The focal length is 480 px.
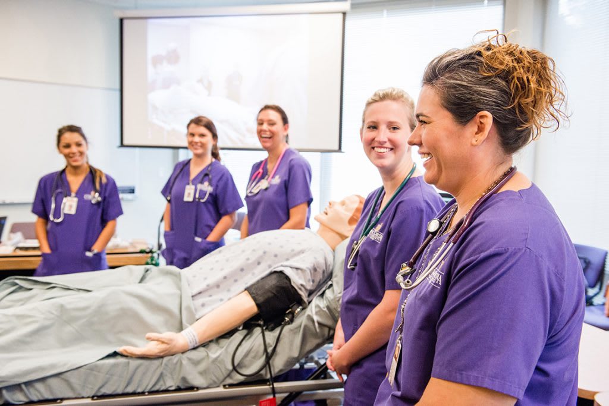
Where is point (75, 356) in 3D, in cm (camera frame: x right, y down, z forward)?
(-78, 53, 164)

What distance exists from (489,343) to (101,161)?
4713 mm

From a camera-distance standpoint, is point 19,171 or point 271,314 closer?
point 271,314

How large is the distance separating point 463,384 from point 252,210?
2.33m

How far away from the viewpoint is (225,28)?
4.40 m

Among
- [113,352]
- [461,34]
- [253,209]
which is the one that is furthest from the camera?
[461,34]

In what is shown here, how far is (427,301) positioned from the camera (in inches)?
32.6

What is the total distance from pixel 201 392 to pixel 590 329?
1370 mm

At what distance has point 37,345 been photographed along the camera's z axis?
1661 mm

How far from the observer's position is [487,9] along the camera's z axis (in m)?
4.05

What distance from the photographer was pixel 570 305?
753 mm

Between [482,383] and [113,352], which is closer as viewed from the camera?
[482,383]

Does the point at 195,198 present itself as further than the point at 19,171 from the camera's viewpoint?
No

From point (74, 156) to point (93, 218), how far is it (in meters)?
0.40

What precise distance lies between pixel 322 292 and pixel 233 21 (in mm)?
3226

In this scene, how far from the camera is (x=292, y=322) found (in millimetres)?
1822

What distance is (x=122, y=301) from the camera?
5.85 feet

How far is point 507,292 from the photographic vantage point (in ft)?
2.26

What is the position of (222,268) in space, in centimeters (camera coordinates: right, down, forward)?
(-34, 28, 202)

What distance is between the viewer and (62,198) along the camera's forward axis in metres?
2.96

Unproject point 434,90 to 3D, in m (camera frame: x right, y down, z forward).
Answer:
(0.23, -0.20, 0.86)

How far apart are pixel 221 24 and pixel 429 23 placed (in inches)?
73.4

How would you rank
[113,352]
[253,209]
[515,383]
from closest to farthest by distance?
[515,383] < [113,352] < [253,209]
